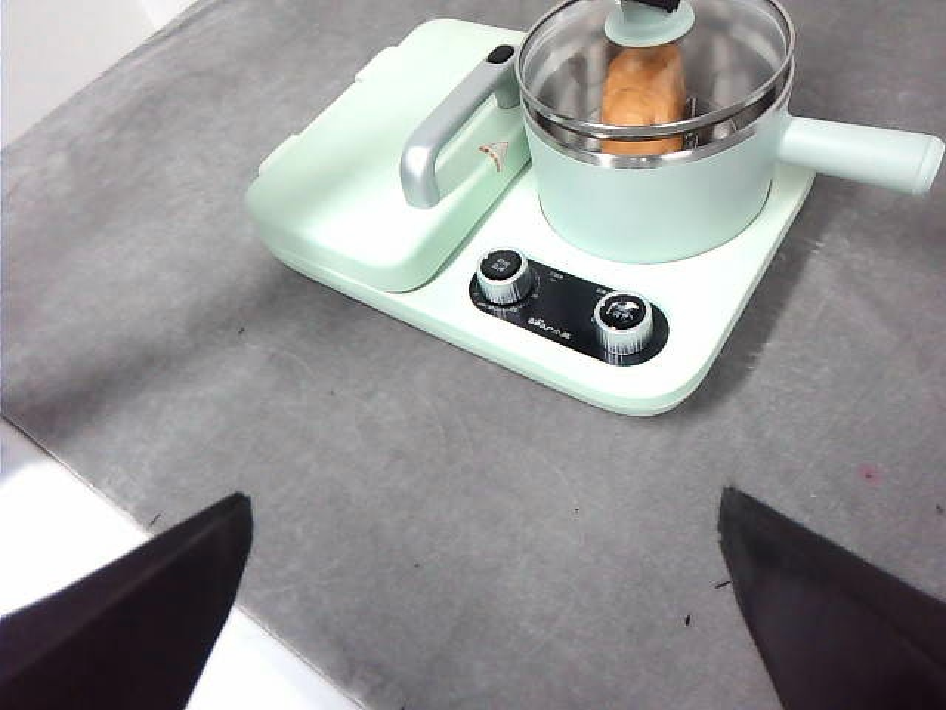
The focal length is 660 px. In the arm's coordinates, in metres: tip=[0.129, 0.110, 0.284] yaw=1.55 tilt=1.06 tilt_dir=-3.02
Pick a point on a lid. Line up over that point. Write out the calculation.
Lid: pixel (733, 45)
Spot straight below the gripper: below the image
Offset right in the image ~ 0.123 m
Offset up in the image ~ 0.345 m
Image right, in the arm's axes = (cos(yaw), sin(yaw)) = (cos(1.55), sin(1.55)) = (0.021, 1.000)
Image up, in the arm's axes = (-sin(yaw), cos(yaw)) = (-1.000, 0.021)
Move = offset right * image right + offset up * image up = 0.123 * (0.021, 1.000) + 0.345 * (-1.000, 0.021) = (-0.342, 0.130) m
Target = tip + move = (0.129, 0.110) + (-0.342, 0.130) = (-0.213, 0.240) m
Distance to move = sqrt((-0.342)**2 + 0.130**2) = 0.366 m
Already lined up (within 0.02 m)? 0.366 >= 0.02, so no
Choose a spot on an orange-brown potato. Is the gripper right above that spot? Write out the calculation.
Orange-brown potato: pixel (645, 88)
Spot straight below the gripper: below the image
Offset right in the image ~ 0.066 m
Offset up in the image ~ 0.307 m
Image right, in the arm's axes = (cos(yaw), sin(yaw)) = (cos(1.55), sin(1.55)) = (0.021, 1.000)
Image up, in the arm's axes = (-sin(yaw), cos(yaw)) = (-1.000, 0.021)
Move = offset right * image right + offset up * image up = 0.066 * (0.021, 1.000) + 0.307 * (-1.000, 0.021) = (-0.306, 0.072) m
Target = tip + move = (0.129, 0.110) + (-0.306, 0.072) = (-0.177, 0.182) m
Distance to move = sqrt((-0.306)**2 + 0.072**2) = 0.314 m
Lined up (within 0.02 m)? 0.314 >= 0.02, so no
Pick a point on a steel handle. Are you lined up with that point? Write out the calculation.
Steel handle: pixel (494, 77)
Spot straight below the gripper: below the image
Offset right in the image ~ -0.025 m
Offset up in the image ~ 0.369 m
Image right, in the arm's axes = (cos(yaw), sin(yaw)) = (cos(1.55), sin(1.55)) = (0.021, 1.000)
Image up, in the arm's axes = (-sin(yaw), cos(yaw)) = (-1.000, 0.021)
Move = offset right * image right + offset up * image up = -0.025 * (0.021, 1.000) + 0.369 * (-1.000, 0.021) = (-0.370, -0.017) m
Target = tip + move = (0.129, 0.110) + (-0.370, -0.017) = (-0.241, 0.093) m
Distance to move = sqrt((-0.370)**2 + (-0.017)**2) = 0.370 m
Lined up (within 0.02 m)? 0.370 >= 0.02, so no
